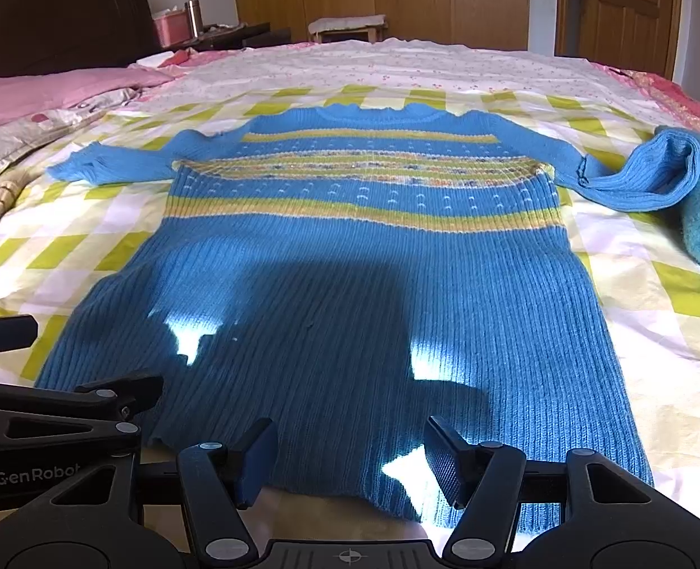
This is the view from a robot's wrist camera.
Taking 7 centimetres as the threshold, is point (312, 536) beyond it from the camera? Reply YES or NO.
YES
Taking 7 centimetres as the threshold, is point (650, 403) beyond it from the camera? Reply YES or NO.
YES
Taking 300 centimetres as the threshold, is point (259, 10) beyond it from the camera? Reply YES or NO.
NO
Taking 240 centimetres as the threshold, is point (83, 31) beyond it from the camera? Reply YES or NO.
NO
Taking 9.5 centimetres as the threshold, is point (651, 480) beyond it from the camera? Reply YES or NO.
YES
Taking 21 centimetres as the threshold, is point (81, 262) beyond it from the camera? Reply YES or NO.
YES
